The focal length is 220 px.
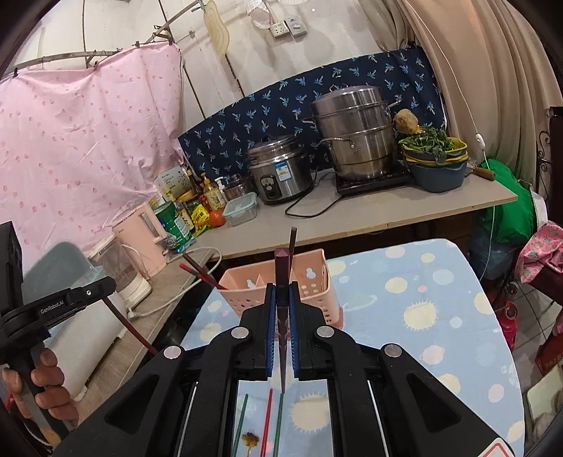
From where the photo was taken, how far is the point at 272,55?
87.2 cm

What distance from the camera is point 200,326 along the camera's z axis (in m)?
0.501

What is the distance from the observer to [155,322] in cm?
45.8

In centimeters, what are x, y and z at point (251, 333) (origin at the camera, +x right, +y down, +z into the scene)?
(-1.2, 3.7, 7.7)

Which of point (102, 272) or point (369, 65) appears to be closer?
point (102, 272)

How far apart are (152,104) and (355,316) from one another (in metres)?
1.293

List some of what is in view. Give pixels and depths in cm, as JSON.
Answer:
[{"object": "blue table cloth", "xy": [440, 316], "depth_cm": 28.2}, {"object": "pink utensil basket", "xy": [310, 281], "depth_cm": 37.9}]

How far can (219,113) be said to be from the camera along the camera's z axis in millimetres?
1002

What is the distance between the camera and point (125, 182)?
2.555 ft

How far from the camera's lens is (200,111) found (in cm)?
110.7

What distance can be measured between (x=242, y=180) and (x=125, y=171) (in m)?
0.607

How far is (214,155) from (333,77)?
2.561 feet

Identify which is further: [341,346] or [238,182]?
[238,182]

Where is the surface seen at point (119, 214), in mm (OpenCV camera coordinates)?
(-709, -96, 749)

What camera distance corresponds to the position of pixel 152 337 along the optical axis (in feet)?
1.393

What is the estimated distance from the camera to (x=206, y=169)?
1.230 m

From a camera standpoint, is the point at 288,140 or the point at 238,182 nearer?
the point at 288,140

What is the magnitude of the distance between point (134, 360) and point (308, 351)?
51.3 centimetres
